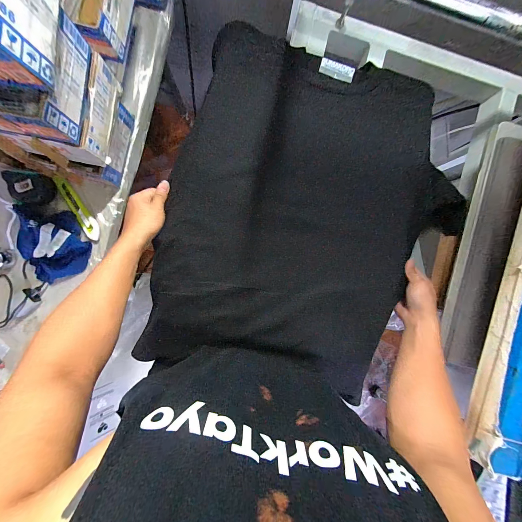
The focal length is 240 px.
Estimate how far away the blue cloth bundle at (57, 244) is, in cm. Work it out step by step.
Endpoints: (52, 213), (52, 284)
Actual size ≈ 14.7 cm
Size in pixels = 284 − 213 = 71 px
Depth = focal length × actual size ÷ size in pixels = 240 × 14.7 ÷ 71 = 49.7 cm
